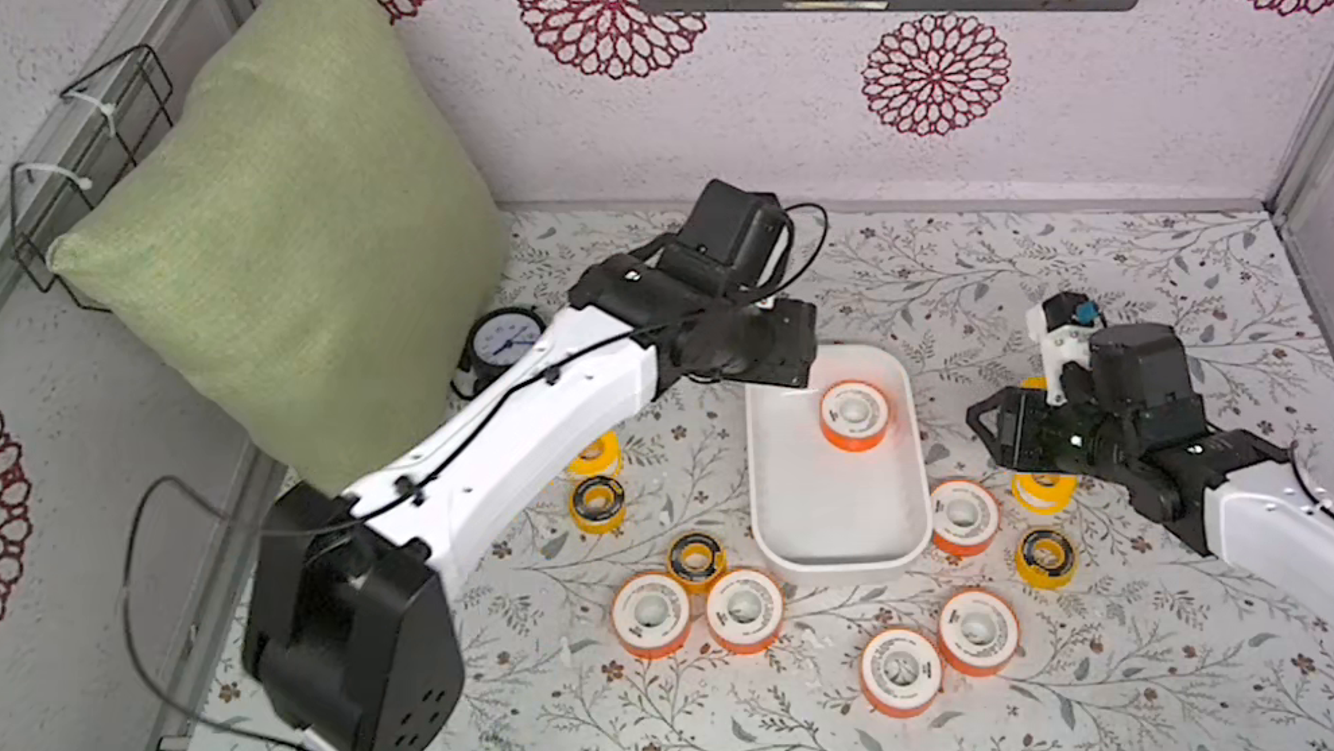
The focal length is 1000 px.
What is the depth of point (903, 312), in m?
1.137
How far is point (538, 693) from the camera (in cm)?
86.9
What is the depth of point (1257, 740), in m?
0.845
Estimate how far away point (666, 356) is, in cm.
59.8
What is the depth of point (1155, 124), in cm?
121.1
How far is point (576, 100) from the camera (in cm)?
116.7
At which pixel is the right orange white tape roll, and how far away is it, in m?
(965, 517), 0.962 m
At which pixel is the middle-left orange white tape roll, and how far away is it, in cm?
(648, 615), 90.1 cm
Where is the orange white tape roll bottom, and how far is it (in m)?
(902, 669), 0.878 m
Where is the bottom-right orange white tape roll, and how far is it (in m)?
(980, 630), 0.898 m
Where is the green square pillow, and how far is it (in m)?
(317, 108), 0.868 m
